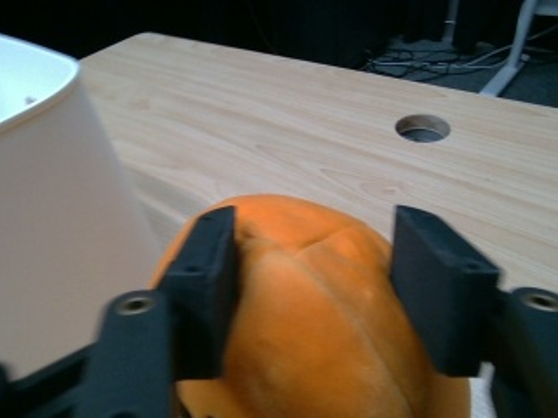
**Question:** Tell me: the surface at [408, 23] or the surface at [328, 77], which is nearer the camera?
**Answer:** The surface at [328, 77]

